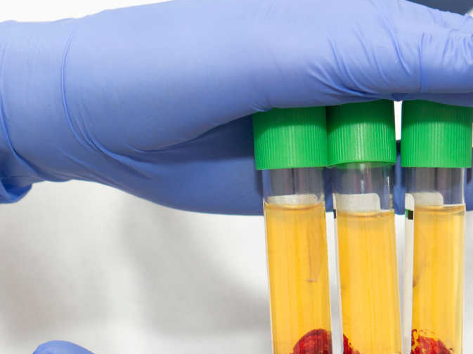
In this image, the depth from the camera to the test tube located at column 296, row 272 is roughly 322 mm.
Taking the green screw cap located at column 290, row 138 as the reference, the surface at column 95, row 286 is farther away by 99 mm.
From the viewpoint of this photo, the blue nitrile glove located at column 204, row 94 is 320 mm away.
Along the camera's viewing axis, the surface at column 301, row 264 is 322 mm out.
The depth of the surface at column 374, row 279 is 319 mm.
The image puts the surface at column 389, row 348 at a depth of 322 mm.
